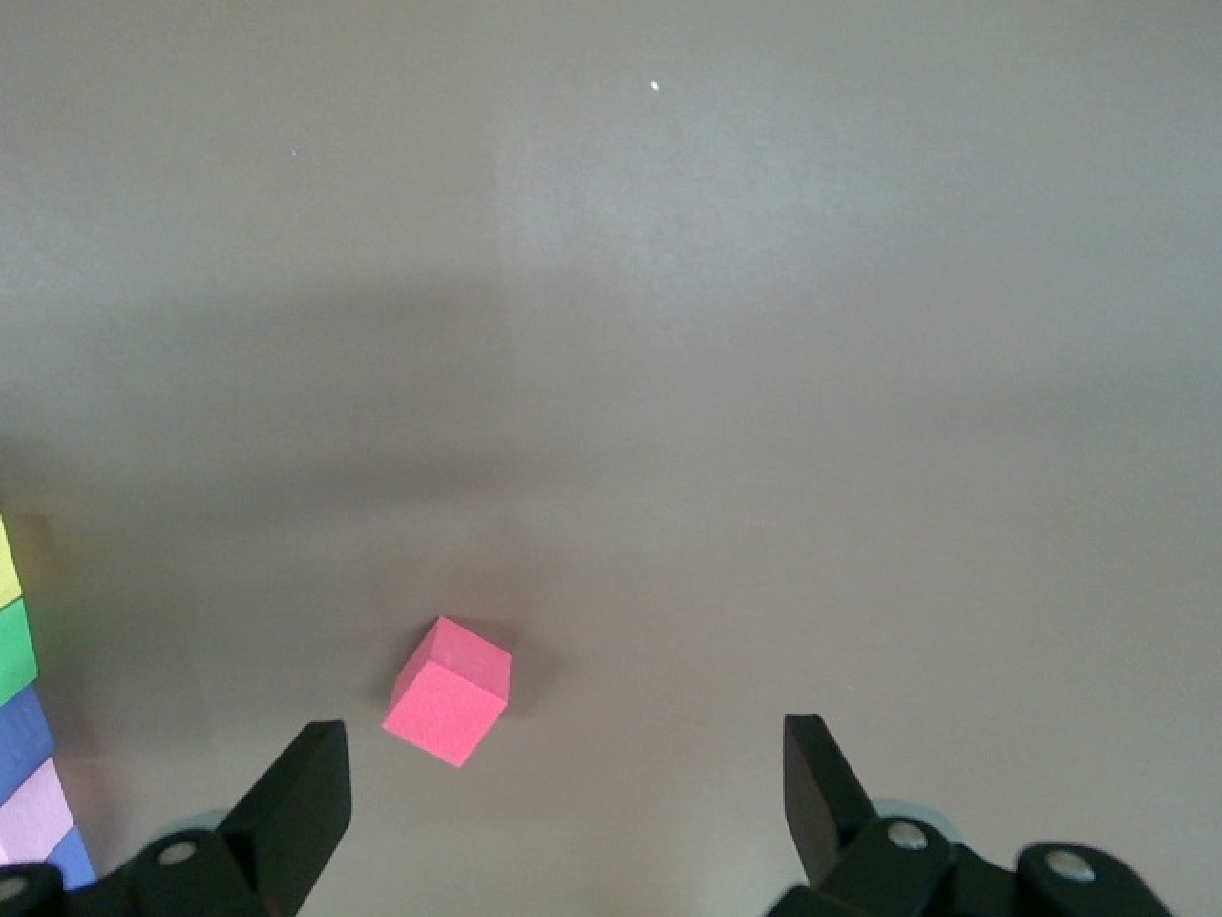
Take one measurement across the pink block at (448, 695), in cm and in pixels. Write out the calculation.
True size ≈ 8.1 cm
Endpoints: (421, 746), (481, 638)
Size in the image = √((481 − 421)² + (746 − 638)²) = 124 px
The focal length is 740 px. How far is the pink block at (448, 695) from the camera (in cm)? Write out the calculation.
Distance from the camera = focal length × true size ÷ size in the image = 740 × 8.1 ÷ 124 = 48.3 cm
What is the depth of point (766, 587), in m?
0.543
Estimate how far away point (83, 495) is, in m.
0.481
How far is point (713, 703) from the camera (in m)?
0.566
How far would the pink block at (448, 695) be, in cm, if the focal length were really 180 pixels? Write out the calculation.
Distance from the camera = focal length × true size ÷ size in the image = 180 × 8.1 ÷ 124 = 11.8 cm
